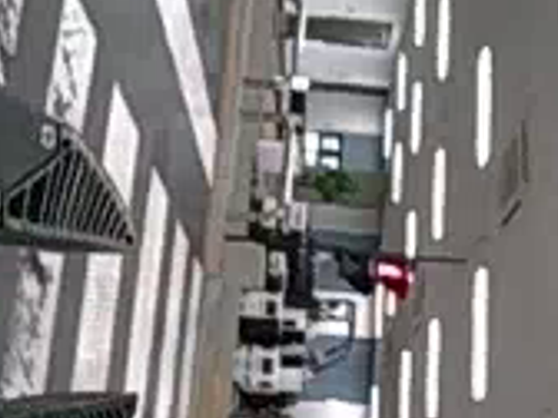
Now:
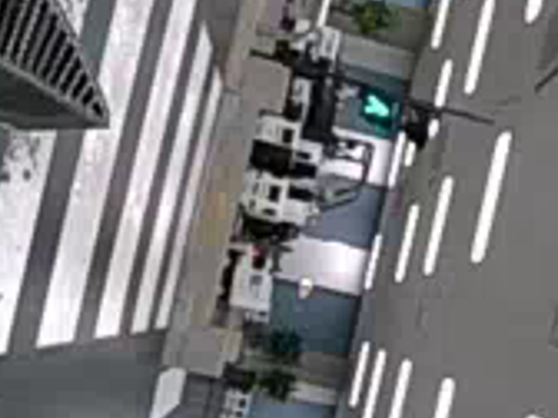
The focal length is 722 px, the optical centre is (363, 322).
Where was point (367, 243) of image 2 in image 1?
[364, 397]
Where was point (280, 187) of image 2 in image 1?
[272, 358]
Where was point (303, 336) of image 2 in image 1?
out of view
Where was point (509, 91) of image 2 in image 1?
[476, 230]
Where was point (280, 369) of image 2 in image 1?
out of view
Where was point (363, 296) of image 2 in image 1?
out of view
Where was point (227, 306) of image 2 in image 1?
out of view
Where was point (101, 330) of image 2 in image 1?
out of view
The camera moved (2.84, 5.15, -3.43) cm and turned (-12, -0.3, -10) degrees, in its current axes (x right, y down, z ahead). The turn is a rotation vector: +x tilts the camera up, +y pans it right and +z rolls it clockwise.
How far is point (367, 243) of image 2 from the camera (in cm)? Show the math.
Match in image 1: (364, 397)
Lens distortion: small
Without the rotation = (364, 397) rotated by (12, 0.3, 10) degrees = (368, 245)
Parallax in y = 245 - 243 = 2 px, too small to triangulate
Depth ≈ 1202.0 cm
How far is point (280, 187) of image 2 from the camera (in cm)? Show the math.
Match in image 1: (272, 358)
Lens distortion: small
Without the rotation = (272, 358) rotated by (12, 0.3, 10) degrees = (283, 190)
Parallax in x = 283 - 280 = 3 px, too small to triangulate
Depth ≈ 899.8 cm
